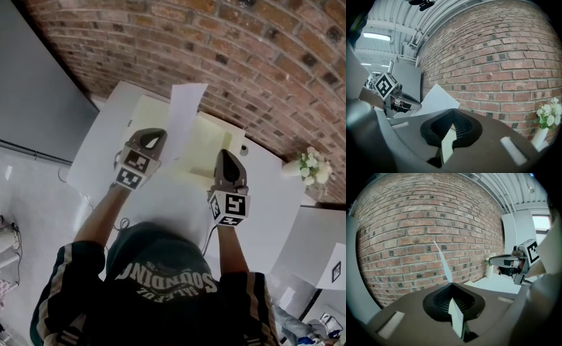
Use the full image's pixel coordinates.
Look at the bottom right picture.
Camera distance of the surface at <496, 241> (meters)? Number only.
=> 0.706
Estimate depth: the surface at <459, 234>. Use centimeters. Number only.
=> 38.2
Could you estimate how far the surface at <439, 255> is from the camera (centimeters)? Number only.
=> 34.1
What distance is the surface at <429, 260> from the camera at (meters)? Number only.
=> 0.318
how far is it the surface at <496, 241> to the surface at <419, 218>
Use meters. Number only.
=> 1.076
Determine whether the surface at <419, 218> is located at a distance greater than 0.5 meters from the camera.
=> No
